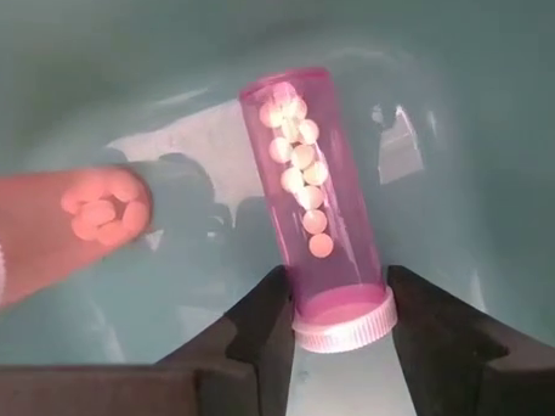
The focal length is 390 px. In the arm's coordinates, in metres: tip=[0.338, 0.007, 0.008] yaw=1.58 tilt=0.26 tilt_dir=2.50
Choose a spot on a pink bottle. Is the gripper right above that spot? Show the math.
Pink bottle: at (344, 298)
Going straight down, the gripper lands at: (344, 284)
Offset right in the picture: about -0.004 m
Offset up in the picture: about 0.002 m
Picture right, in the arm's axes = (cos(yaw), sin(yaw)) = (cos(1.58), sin(1.58)) = (-0.009, 1.000)
Picture up, in the arm's axes = (-sin(yaw), cos(yaw)) = (-1.000, -0.009)
Move = offset right * picture right + offset up * picture up = -0.004 * (-0.009, 1.000) + 0.002 * (-1.000, -0.009) = (-0.002, -0.004) m
Goal = tip + move = (0.338, 0.007) + (-0.002, -0.004) = (0.336, 0.003) m
Length of the move = sqrt((-0.002)^2 + (-0.004)^2) = 0.004 m
Lined up (within 0.02 m)? 0.004 < 0.02, so yes
